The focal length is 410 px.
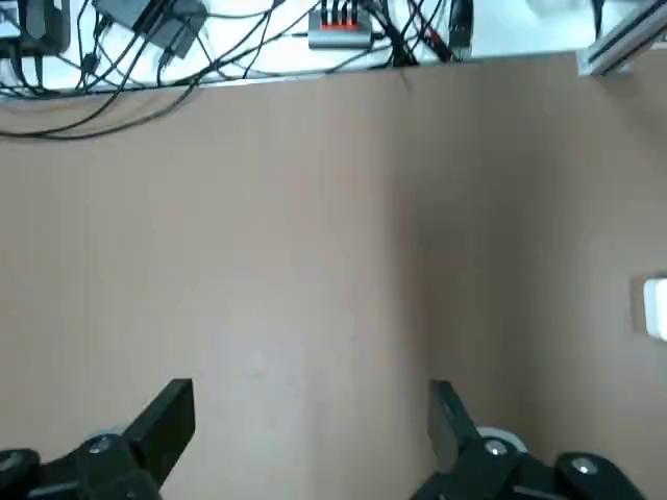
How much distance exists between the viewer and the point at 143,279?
62.7 cm

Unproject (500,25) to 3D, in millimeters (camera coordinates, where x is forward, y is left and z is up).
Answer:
(625, -258, 360)

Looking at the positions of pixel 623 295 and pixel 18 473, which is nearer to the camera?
pixel 18 473

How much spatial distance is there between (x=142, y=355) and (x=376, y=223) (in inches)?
16.38

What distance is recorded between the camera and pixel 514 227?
0.612m

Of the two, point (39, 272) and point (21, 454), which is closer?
point (21, 454)

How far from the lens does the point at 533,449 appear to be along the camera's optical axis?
601 mm

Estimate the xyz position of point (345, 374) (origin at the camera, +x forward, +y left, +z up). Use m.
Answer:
(0.613, -0.015, -0.180)

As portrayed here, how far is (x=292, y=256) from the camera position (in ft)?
2.038

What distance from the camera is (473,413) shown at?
60.5cm

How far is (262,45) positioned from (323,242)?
328mm

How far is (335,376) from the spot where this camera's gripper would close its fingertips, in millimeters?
476

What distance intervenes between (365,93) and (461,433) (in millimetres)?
601

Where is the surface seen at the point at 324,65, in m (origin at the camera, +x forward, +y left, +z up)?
(0.633, 0.017, 0.300)

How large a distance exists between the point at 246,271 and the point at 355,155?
245mm

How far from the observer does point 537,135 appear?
0.615m

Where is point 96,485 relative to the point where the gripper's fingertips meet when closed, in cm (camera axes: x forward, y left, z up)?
(-7.8, 3.8, 0.6)

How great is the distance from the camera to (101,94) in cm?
63.9

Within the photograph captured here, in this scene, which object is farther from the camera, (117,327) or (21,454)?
(117,327)

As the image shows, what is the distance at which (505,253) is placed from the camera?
2.005 ft

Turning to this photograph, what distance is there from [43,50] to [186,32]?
224mm

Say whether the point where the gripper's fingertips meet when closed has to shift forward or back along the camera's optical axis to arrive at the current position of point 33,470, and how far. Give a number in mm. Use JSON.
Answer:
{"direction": "back", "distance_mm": 62}

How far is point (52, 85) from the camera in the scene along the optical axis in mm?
643

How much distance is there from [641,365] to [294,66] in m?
0.699

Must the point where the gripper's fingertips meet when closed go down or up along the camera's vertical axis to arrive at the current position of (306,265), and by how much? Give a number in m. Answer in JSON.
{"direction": "up", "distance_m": 0.036}
